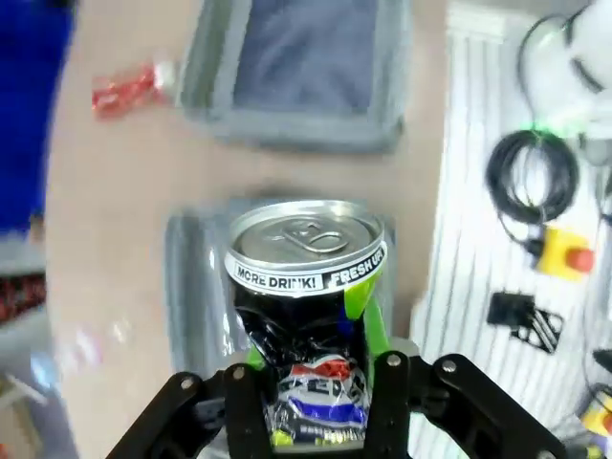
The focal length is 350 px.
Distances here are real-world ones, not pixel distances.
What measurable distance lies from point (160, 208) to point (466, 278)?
46.0cm

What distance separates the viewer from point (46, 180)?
460 millimetres

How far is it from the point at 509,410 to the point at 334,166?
33.6 cm

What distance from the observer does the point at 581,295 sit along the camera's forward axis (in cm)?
46.1

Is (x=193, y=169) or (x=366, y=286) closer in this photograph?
(x=366, y=286)

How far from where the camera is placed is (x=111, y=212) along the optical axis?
440mm

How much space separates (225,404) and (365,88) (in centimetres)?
35.8

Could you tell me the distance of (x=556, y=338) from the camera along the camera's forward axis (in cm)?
37.3

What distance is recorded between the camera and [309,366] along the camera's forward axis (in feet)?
0.404

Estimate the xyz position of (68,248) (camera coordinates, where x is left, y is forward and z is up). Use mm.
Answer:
(376, 460, -21)

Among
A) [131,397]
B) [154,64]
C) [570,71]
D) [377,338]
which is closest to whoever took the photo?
[377,338]

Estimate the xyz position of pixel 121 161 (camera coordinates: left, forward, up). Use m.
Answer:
(0.257, 0.431, 0.103)

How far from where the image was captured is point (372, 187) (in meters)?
0.382

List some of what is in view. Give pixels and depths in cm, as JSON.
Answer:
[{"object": "dark can", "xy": [306, 252], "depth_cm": 12.3}]

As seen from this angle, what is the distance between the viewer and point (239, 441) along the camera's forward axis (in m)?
0.078

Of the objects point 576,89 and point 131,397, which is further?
point 131,397

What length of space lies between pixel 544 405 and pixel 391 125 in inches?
23.13

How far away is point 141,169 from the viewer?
427 mm
